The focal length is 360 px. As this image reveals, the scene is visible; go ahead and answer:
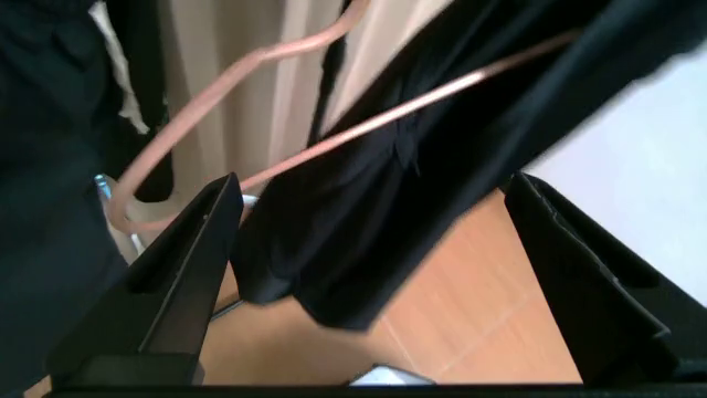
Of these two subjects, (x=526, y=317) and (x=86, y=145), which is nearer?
(x=86, y=145)

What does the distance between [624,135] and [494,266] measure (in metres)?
0.639

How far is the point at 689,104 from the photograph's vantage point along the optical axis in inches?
38.18

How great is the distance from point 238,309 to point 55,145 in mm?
924

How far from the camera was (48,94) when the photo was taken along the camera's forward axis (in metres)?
0.255

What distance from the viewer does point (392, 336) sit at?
1193 mm

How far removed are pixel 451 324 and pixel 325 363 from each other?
472 mm

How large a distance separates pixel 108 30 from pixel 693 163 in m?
1.389

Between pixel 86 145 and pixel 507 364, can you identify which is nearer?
pixel 86 145

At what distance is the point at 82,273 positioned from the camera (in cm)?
39.3

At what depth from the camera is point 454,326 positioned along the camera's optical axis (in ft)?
4.149

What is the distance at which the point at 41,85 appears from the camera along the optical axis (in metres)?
0.250

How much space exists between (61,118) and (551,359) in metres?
1.534

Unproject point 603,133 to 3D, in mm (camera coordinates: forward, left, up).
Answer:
(1185, -859, 227)

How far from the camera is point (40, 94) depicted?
0.250m

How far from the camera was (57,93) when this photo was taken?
263mm

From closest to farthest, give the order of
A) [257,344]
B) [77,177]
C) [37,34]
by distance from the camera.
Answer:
[37,34]
[77,177]
[257,344]

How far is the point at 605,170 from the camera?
1221 mm

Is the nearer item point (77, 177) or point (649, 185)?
point (77, 177)

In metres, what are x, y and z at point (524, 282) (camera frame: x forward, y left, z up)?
(1.428, -0.708, -0.328)

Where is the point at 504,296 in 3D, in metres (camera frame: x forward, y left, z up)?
(1.376, -0.604, -0.371)

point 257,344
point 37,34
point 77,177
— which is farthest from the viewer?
point 257,344

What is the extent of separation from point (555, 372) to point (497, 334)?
0.770ft
